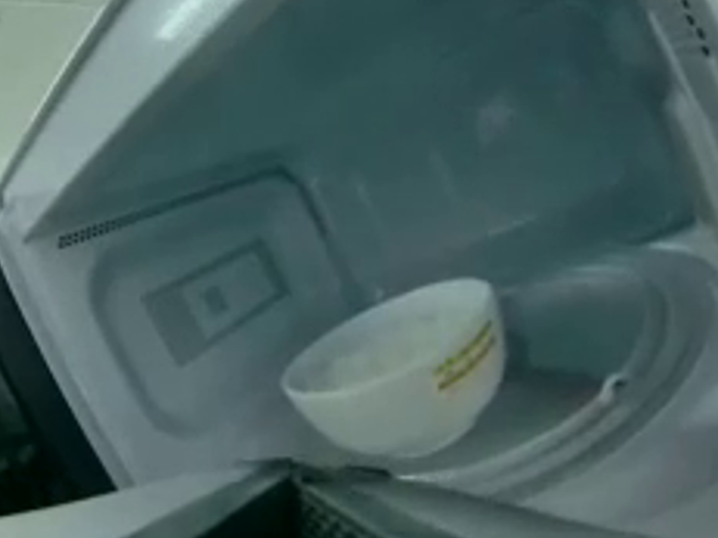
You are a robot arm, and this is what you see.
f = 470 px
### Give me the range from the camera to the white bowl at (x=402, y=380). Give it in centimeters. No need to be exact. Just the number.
15

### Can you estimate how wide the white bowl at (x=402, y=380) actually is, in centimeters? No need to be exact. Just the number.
8

